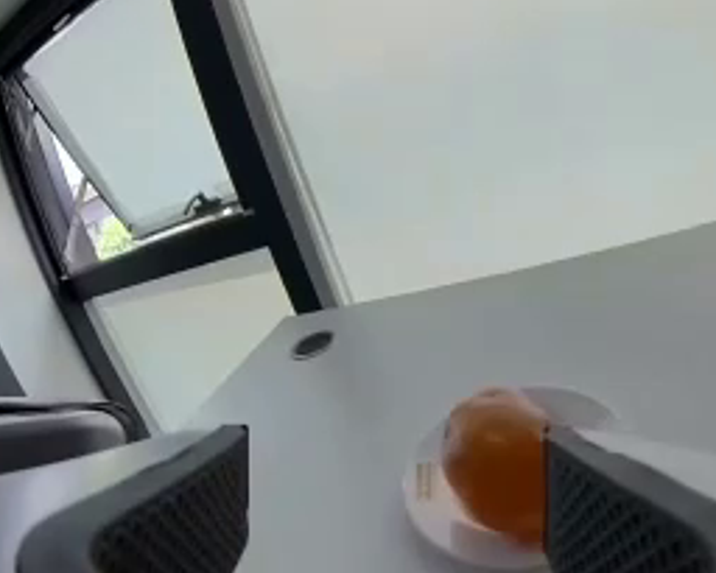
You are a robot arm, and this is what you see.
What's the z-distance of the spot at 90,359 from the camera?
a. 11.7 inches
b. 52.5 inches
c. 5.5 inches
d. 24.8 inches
b
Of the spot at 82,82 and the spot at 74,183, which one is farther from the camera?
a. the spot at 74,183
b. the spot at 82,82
a
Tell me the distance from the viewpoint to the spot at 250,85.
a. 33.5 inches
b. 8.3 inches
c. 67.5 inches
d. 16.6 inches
a
